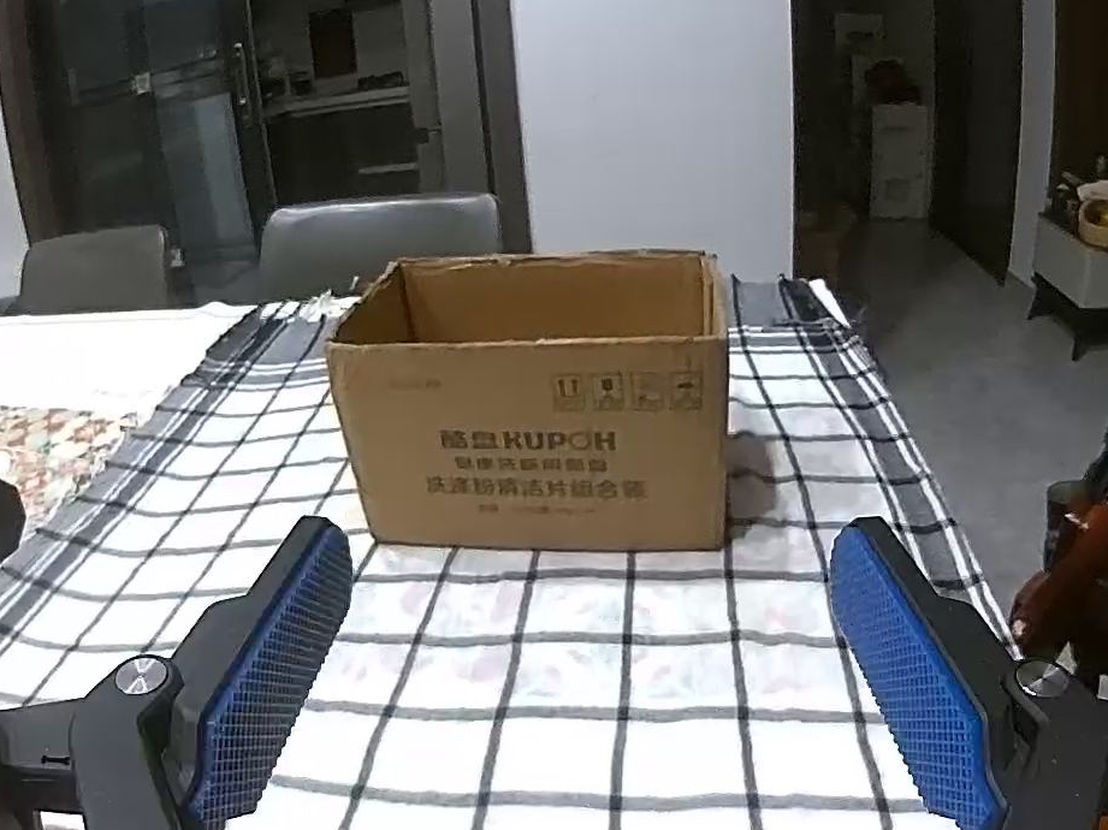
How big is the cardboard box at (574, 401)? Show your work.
Actual size: about 22.8 cm
Edges: (335, 401), (726, 401)
Apparent size = 726 - 335 = 391 px
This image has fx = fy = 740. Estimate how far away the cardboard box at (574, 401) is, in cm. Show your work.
Depth = focal length * actual size / apparent size = 740 * 22.8 / 391 = 43.2 cm
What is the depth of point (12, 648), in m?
0.35
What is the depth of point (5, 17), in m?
1.52
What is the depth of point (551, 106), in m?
1.55
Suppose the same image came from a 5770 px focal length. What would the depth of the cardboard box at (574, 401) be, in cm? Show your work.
Depth = focal length * actual size / apparent size = 5770 * 22.8 / 391 = 336.5 cm
